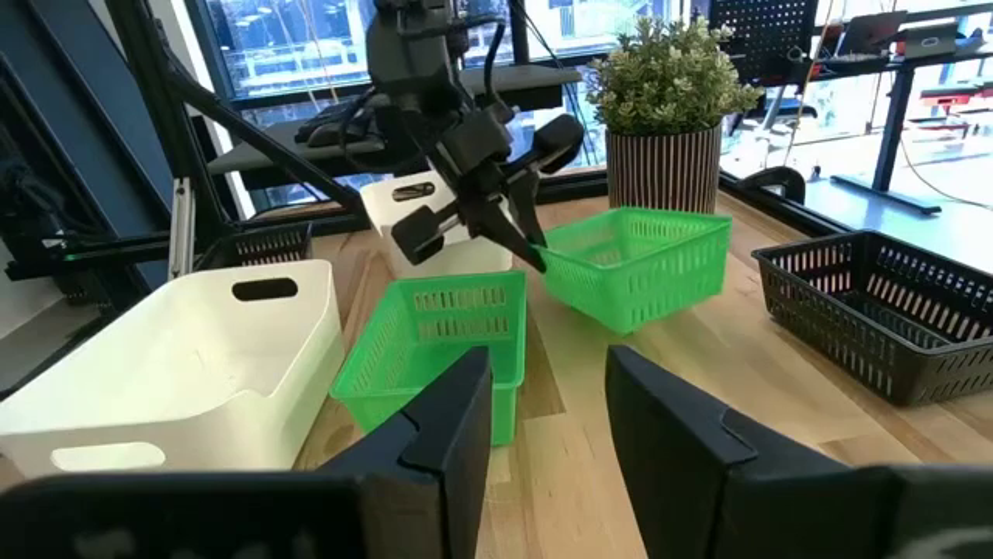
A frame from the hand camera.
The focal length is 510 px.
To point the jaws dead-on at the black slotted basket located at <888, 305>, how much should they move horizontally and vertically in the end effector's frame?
Right by 0.305 metres, then down by 0.107 metres.
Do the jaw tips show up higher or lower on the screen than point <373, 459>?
Higher.
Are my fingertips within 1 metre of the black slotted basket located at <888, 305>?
Yes.
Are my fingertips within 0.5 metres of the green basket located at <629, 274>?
Yes.
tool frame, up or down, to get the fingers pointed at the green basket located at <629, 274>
Down.
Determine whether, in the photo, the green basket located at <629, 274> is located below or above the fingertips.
Above.
